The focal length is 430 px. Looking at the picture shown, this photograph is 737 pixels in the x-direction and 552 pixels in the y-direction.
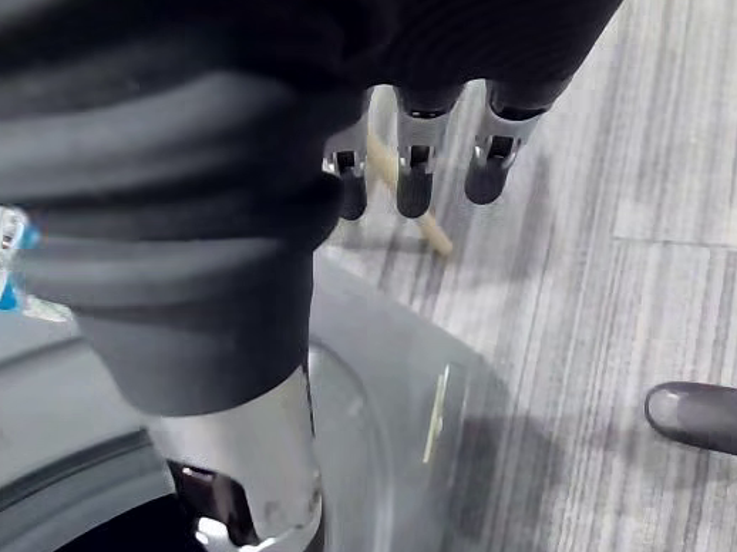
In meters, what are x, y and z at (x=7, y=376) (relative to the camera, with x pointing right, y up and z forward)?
(-0.103, -0.029, 0.119)

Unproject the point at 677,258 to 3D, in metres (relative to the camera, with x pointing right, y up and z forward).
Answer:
(0.367, 0.020, 0.526)

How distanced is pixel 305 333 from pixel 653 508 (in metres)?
0.567

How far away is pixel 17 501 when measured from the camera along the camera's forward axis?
0.128 m

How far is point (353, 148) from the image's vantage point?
13.5 centimetres

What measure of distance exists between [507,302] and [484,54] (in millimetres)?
554

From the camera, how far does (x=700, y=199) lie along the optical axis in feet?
1.752

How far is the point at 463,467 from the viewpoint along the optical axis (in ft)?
1.835

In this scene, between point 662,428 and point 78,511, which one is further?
point 662,428

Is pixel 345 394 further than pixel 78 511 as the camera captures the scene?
Yes

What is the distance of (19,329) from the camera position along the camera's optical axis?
120 millimetres

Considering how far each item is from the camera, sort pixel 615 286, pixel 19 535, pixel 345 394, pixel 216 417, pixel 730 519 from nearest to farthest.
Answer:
pixel 216 417 < pixel 19 535 < pixel 345 394 < pixel 730 519 < pixel 615 286

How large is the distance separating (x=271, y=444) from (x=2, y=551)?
12.4 centimetres

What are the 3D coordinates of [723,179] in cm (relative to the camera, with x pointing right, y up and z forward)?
(42.2, 11.4, 53.0)

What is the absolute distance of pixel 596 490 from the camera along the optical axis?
1.617 ft

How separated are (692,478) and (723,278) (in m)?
0.224

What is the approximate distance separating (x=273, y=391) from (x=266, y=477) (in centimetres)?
2.2

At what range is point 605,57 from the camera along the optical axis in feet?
2.090

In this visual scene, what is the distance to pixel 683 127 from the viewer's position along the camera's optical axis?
56.5 centimetres

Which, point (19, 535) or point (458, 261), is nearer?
point (19, 535)

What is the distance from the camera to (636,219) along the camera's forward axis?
1.826ft

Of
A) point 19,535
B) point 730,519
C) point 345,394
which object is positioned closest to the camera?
point 19,535

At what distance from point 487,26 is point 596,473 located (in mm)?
561
